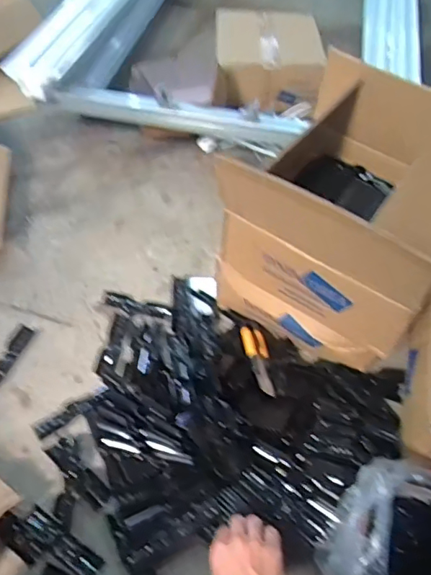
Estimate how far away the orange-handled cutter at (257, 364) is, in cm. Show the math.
Opposite edges: (248, 326), (269, 396)
Real size across the view ~ 11.9 cm
Apparent size = sqrt((269 - 248)**2 + (396 - 326)**2) = 73 px
Focal length ~ 530 px
Depth = focal length * real size / apparent size = 530 * 11.9 / 73 = 86.4 cm
